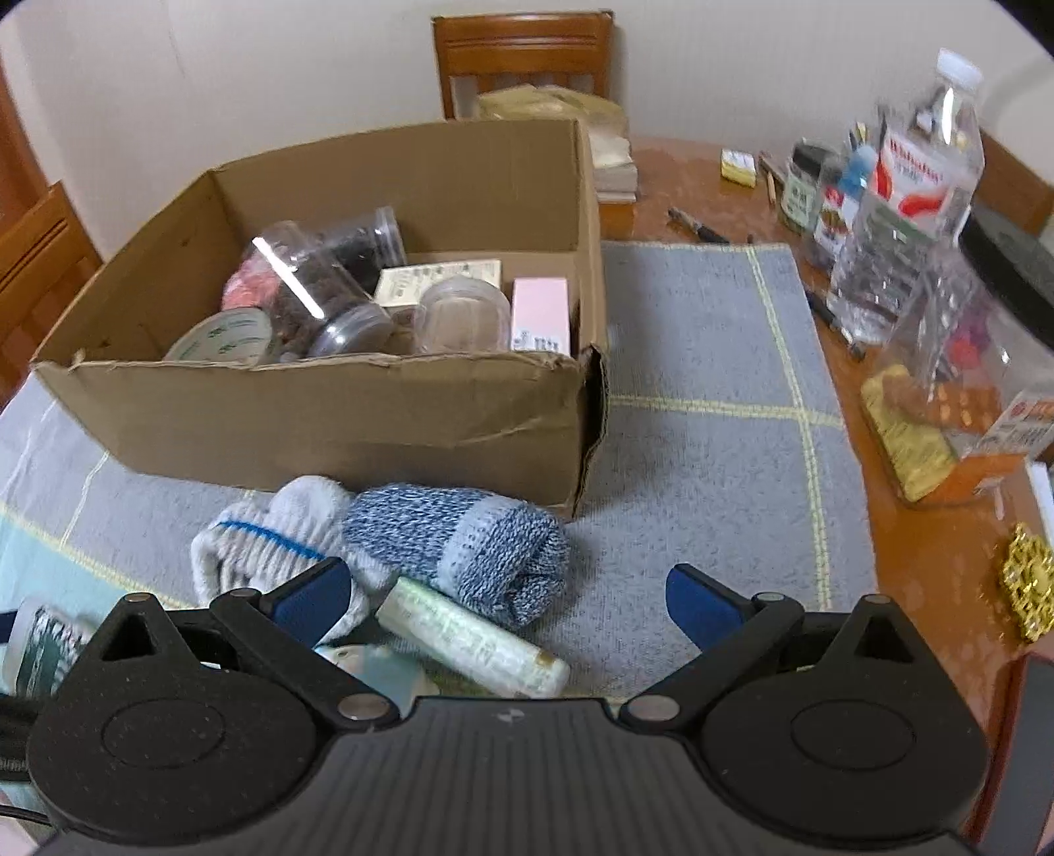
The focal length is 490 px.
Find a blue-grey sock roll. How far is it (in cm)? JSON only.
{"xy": [495, 554], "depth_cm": 14.8}
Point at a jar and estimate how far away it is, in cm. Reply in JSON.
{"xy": [803, 168], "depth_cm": 29.5}
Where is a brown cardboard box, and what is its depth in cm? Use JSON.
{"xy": [506, 423], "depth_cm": 14.5}
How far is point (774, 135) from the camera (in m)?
0.821
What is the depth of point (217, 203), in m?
0.282
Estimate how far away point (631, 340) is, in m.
0.264
